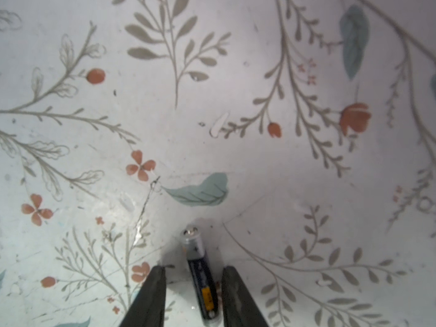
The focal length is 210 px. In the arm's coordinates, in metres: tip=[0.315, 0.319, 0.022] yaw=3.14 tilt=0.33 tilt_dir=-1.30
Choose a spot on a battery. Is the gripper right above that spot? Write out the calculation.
Battery: pixel (199, 279)
Going straight down, the gripper lands at: (191, 278)
Error right in the picture ~ 0.003 m
Error up in the picture ~ 0.000 m
Picture right, in the arm's axes = (cos(yaw), sin(yaw)) = (cos(3.14), sin(3.14)) = (-1.000, 0.002)
Picture up, in the arm's axes = (-sin(yaw), cos(yaw)) = (-0.002, -1.000)
Move = error right * picture right + error up * picture up = 0.003 * (-1.000, 0.002) + 0.000 * (-0.002, -1.000) = (-0.003, 0.000) m
New position = tip + move = (0.315, 0.319) + (-0.003, 0.000) = (0.312, 0.319) m
Distance to move = sqrt((-0.003)**2 + 0.000**2) = 0.003 m
Lined up (within 0.02 m)? 0.003 < 0.02, so yes
